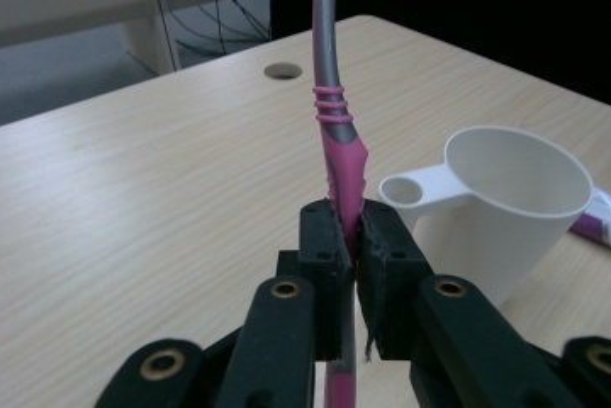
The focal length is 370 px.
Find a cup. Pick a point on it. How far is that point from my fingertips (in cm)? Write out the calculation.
Where the fingertips would meet: pixel (347, 228), depth: about 11.4 cm
Cup: pixel (489, 206), depth: about 17.6 cm
Ahead = object depth - fingertip depth = 17.6 - 11.4 = 6.2 cm
Right of the fingertips: about 7.4 cm
Down from the fingertips: about -0.6 cm
Distance = sqrt(ahead^2 + right^2 + down^2) = sqrt(6.2^2 + 7.4^2 + (-0.6)^2) = 9.7 cm
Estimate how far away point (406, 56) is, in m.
0.526
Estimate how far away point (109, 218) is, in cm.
28.7
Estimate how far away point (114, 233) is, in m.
0.276
